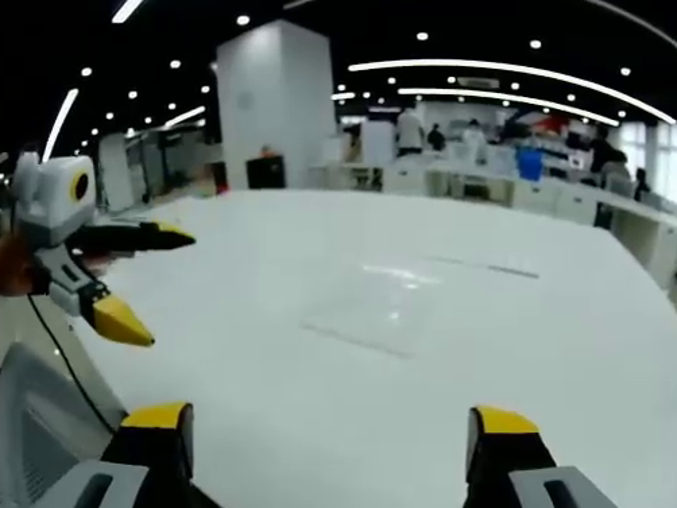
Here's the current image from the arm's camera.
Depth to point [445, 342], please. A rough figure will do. Somewhere near 35 centimetres.
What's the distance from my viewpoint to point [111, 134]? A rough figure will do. Maybe 385 centimetres.
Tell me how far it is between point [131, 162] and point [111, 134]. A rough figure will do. It comes to 78 centimetres.
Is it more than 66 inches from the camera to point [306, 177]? yes
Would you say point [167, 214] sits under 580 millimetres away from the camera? no
